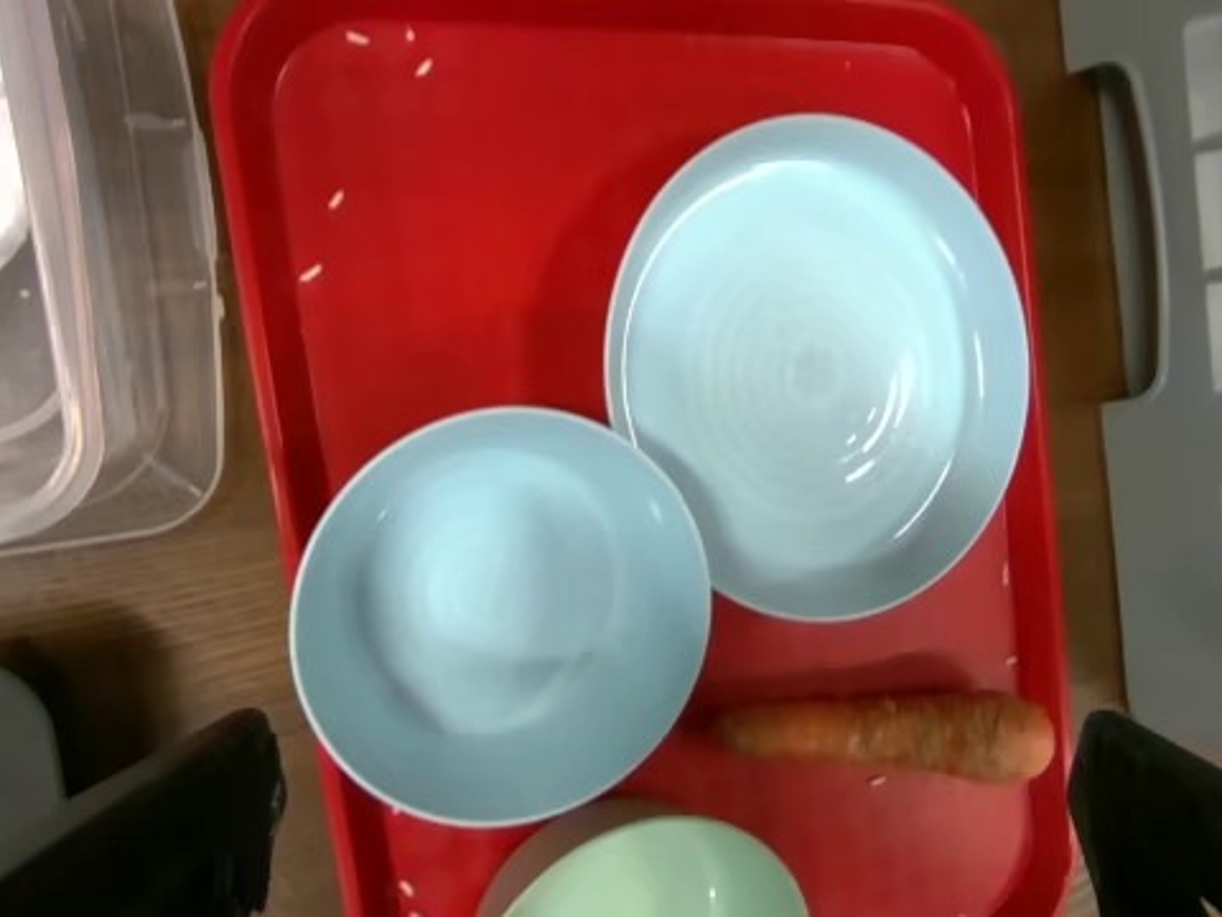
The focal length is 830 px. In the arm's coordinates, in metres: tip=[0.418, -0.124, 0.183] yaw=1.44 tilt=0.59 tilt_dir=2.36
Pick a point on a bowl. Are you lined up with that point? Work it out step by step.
Bowl: at (505, 589)
Where the gripper would land: (460, 559)
Gap right in the picture ≈ 0.014 m
Gap up in the picture ≈ -0.010 m
Picture right, in the arm's axes = (cos(yaw), sin(yaw)) = (cos(1.44), sin(1.44)) = (0.130, 0.991)
Picture up, in the arm's axes = (-sin(yaw), cos(yaw)) = (-0.991, 0.130)
Move = gap right × picture right + gap up × picture up = 0.014 × (0.130, 0.991) + (-0.010) × (-0.991, 0.130) = (0.012, 0.013) m
Goal = tip + move = (0.418, -0.124) + (0.012, 0.013) = (0.430, -0.111) m
Distance to move = √(0.012² + 0.013²) = 0.018 m
Lined up (within 0.02 m)? 0.018 < 0.02, so yes
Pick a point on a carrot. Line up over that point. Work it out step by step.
Carrot: at (978, 737)
Where the gripper would land: (460, 559)
Gap right in the picture ≈ 0.193 m
Gap up in the picture ≈ -0.073 m
Picture right, in the arm's axes = (cos(yaw), sin(yaw)) = (cos(1.44), sin(1.44)) = (0.130, 0.991)
Picture up, in the arm's axes = (-sin(yaw), cos(yaw)) = (-0.991, 0.130)
Move = gap right × picture right + gap up × picture up = 0.193 × (0.130, 0.991) + (-0.073) × (-0.991, 0.130) = (0.097, 0.182) m
Goal = tip + move = (0.418, -0.124) + (0.097, 0.182) = (0.515, 0.058) m
Distance to move = √(0.097² + 0.182²) = 0.206 m
Lined up before moving (within 0.02 m)? 0.206 ≥ 0.02, so no
